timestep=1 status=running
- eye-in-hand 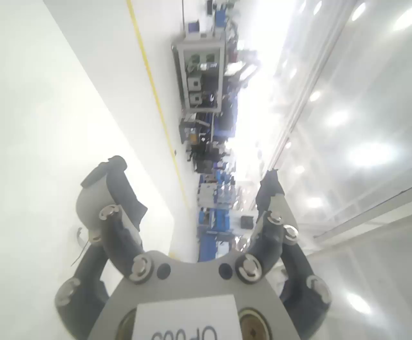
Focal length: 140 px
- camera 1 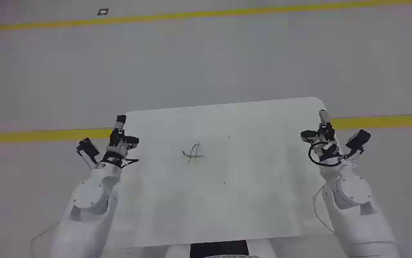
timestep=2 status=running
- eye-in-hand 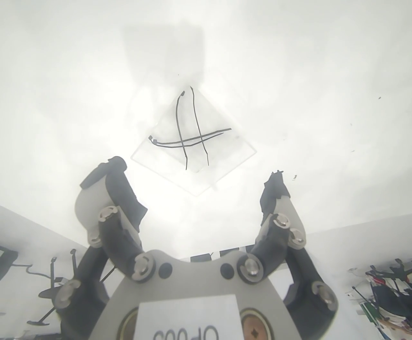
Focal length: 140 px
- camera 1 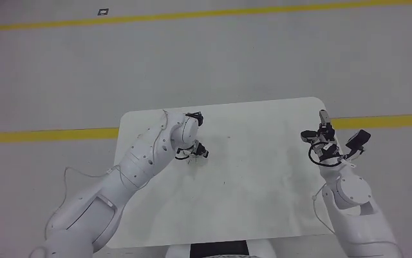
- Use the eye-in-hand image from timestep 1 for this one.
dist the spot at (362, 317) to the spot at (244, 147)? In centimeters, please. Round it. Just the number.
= 465
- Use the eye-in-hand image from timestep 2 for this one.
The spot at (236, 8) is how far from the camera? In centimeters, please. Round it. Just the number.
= 12
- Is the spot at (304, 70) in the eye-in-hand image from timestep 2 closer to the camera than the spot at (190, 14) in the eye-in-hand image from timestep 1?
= Yes.
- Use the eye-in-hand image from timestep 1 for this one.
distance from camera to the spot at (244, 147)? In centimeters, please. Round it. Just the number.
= 499
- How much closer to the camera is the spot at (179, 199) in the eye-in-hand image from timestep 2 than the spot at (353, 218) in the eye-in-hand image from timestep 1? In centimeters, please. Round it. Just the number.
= 283
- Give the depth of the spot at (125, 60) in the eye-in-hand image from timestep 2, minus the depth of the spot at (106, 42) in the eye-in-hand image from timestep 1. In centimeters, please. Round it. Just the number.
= -97
